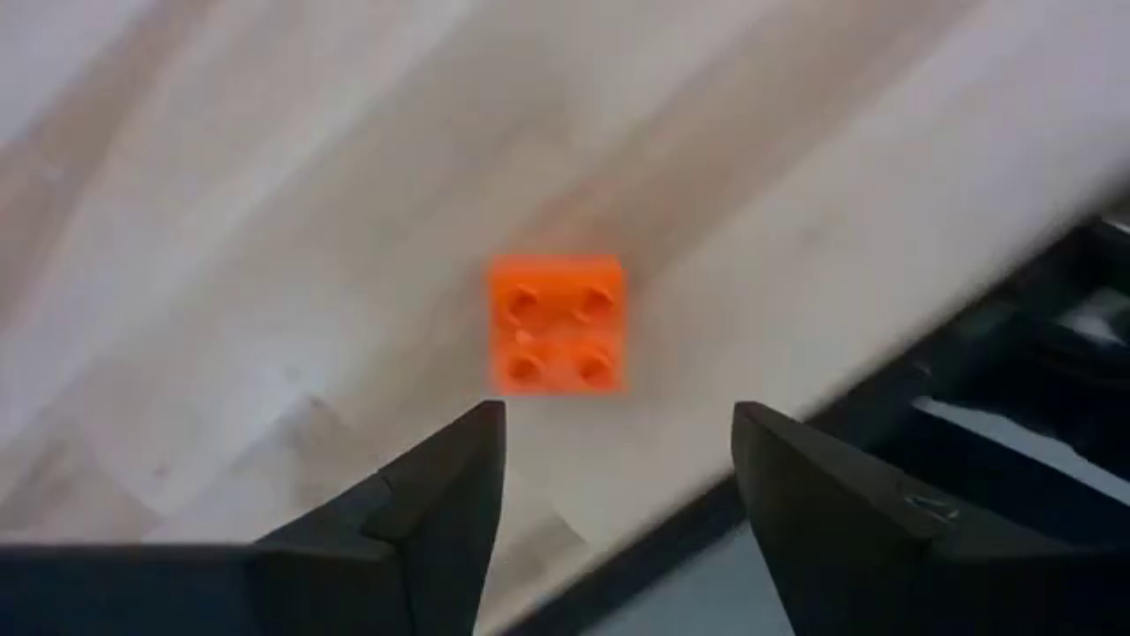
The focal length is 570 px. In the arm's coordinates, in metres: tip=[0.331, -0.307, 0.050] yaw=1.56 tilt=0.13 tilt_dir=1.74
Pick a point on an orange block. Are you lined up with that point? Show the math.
Orange block: pixel (555, 292)
Spot straight below the gripper: (598, 366)
Offset right in the image ~ -0.010 m
Offset up in the image ~ 0.019 m
Image right, in the arm's axes = (cos(yaw), sin(yaw)) = (cos(1.56), sin(1.56)) = (0.011, 1.000)
Image up, in the arm's axes = (-sin(yaw), cos(yaw)) = (-1.000, 0.011)
Move = offset right * image right + offset up * image up = -0.010 * (0.011, 1.000) + 0.019 * (-1.000, 0.011) = (-0.019, -0.010) m
New position = tip + move = (0.331, -0.307) + (-0.019, -0.010) = (0.312, -0.317) m
Length of the move = sqrt((-0.019)**2 + (-0.010)**2) = 0.021 m
Lined up (within 0.02 m)? 0.021 >= 0.02, so no
